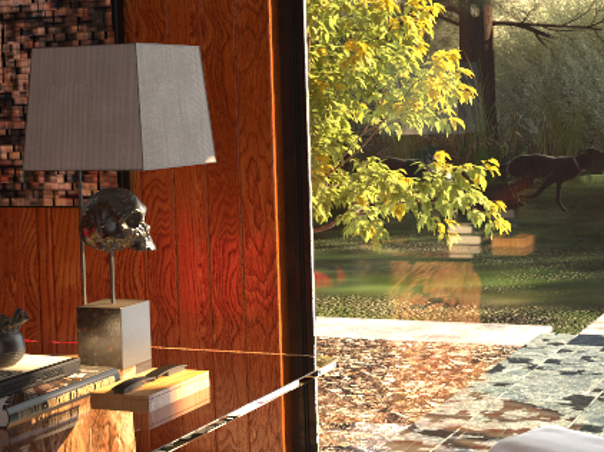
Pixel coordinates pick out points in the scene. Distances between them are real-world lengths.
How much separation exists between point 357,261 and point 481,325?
434mm

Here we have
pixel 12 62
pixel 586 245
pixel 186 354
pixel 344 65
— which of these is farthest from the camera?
pixel 12 62

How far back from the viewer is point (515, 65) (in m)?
3.61

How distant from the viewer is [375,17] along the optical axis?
3.78 meters

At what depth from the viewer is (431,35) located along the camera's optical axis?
3.71 metres

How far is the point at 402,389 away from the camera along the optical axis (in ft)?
12.7

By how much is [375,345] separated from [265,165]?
646mm

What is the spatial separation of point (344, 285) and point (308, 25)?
809 millimetres

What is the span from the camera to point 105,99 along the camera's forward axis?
2782 mm

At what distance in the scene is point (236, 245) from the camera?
3.97 metres

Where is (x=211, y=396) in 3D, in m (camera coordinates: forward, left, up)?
(2.62, 0.18, -0.35)

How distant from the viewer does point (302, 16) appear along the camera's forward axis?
3.88 metres

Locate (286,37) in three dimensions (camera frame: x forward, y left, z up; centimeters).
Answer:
(390, 5, 58)

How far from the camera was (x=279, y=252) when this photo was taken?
3.94 m

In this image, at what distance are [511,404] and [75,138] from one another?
5.26 feet

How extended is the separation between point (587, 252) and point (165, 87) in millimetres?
1394

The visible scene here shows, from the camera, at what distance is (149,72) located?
2788mm

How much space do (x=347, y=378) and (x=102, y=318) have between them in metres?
1.20

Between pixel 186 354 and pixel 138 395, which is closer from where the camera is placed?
pixel 138 395

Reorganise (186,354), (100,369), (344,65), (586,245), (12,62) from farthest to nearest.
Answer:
(12,62) > (344,65) > (586,245) > (186,354) > (100,369)

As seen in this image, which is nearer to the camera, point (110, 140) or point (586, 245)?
point (110, 140)

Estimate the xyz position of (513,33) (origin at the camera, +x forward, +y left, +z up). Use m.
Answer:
(3.61, -0.61, 0.55)
